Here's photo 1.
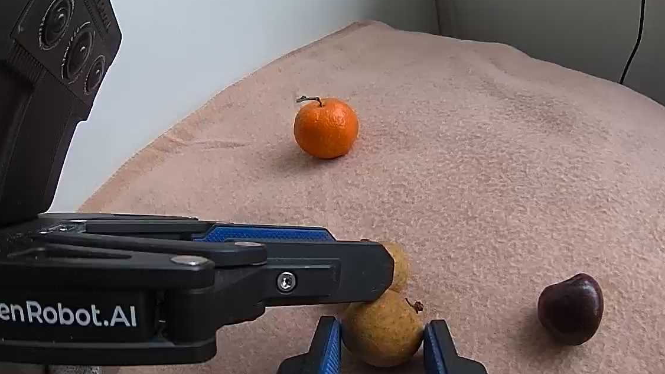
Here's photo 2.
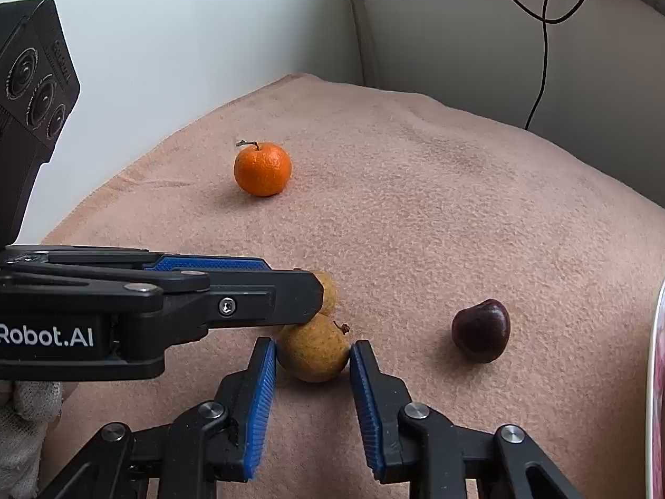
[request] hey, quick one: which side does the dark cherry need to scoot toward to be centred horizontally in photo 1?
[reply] Left.
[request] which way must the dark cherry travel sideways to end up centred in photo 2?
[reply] Left.
